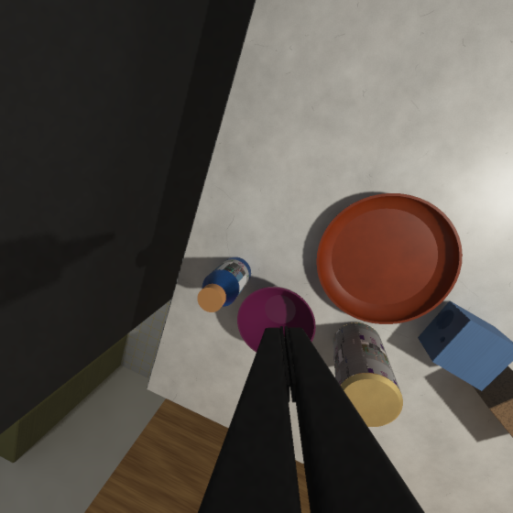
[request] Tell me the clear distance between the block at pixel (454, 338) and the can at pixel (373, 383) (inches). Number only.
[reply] 1.9
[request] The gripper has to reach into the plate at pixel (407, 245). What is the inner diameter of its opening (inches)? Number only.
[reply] 6.4
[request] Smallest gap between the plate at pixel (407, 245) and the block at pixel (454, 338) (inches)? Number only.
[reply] 0.7
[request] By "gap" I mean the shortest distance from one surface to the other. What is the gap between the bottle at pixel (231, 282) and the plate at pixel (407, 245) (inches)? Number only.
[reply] 3.7
